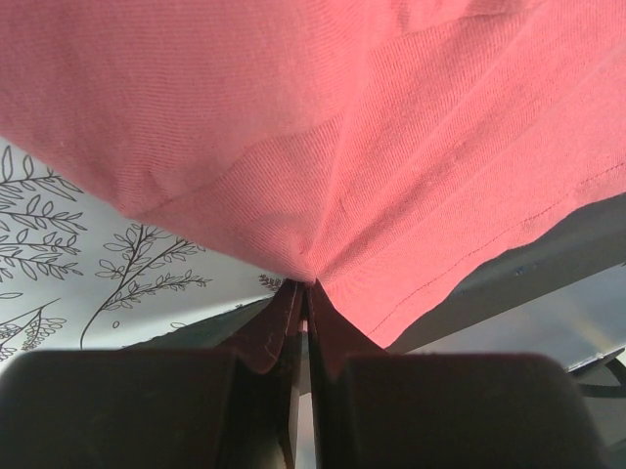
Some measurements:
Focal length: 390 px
Prompt: Pick the farther one: pixel 555,68 or the shirt at 342,126.
Response: pixel 555,68

Prompt: Pick the farther one: pixel 569,240 or pixel 475,167.
Response: pixel 569,240

Prompt: Pick the farther one: pixel 166,301 or pixel 533,208.
Response: pixel 533,208

Prompt: Pick the farther one: pixel 96,98 or pixel 524,360.
Response: pixel 96,98

Prompt: What's the spatial distance between the shirt at 342,126 and pixel 533,208, in cm?
Response: 12.3

